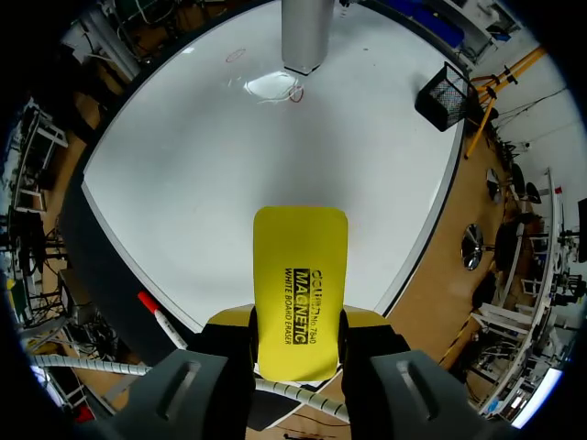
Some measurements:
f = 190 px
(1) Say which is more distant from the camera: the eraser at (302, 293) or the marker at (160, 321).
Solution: marker
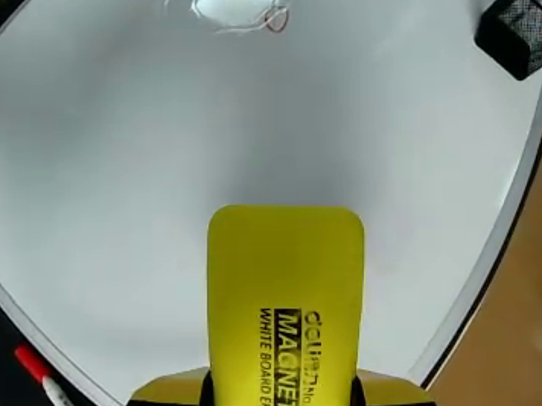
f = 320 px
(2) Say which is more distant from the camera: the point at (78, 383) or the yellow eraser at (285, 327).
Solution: point at (78, 383)
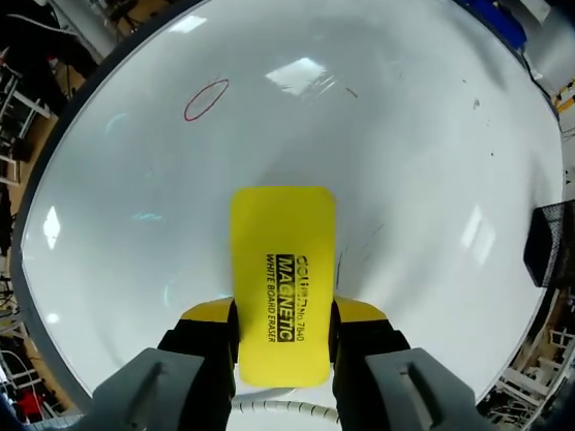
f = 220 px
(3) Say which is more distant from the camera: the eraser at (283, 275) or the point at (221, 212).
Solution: point at (221, 212)
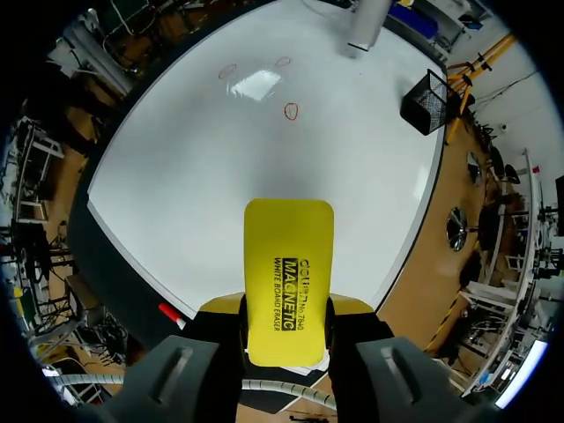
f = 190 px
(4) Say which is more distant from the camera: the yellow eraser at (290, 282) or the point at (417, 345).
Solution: point at (417, 345)
